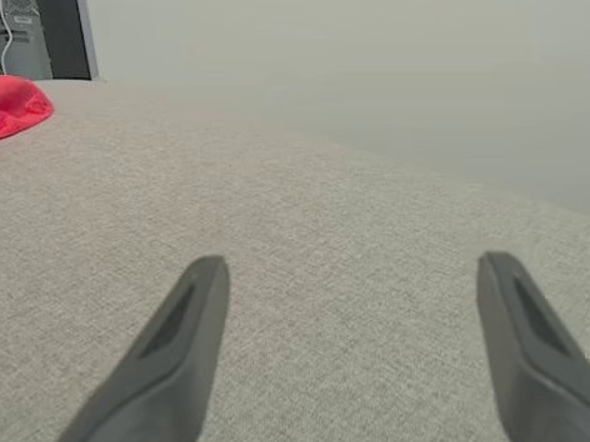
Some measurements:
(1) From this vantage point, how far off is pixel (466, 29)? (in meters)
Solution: 0.581 m.
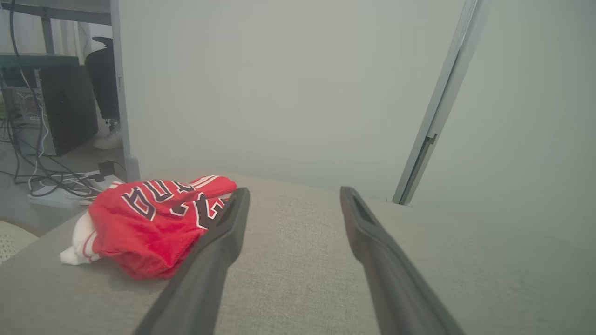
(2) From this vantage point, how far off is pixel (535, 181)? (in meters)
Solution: 0.739 m.
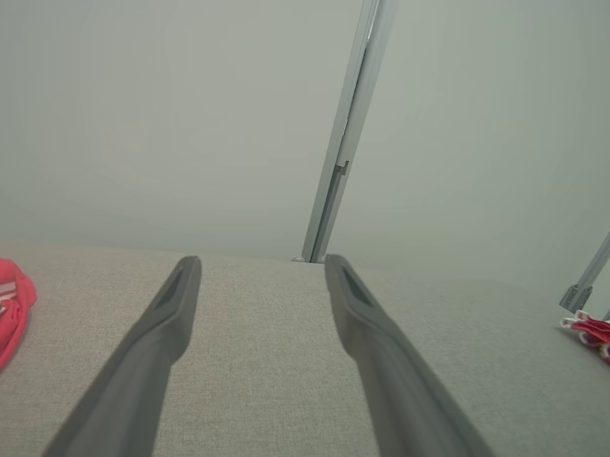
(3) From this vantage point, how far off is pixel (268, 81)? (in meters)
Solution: 0.632 m.
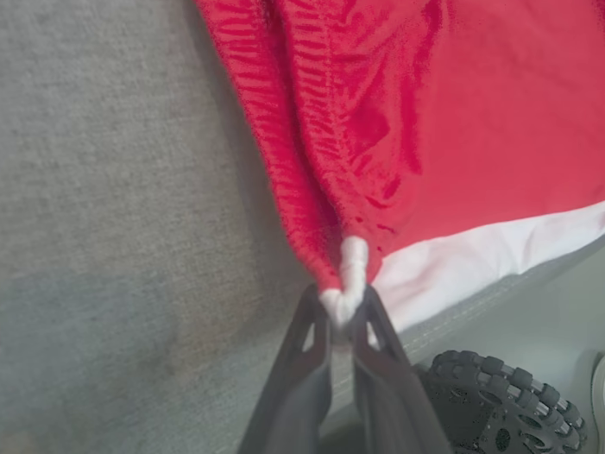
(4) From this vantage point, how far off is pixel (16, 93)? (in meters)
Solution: 0.099 m.
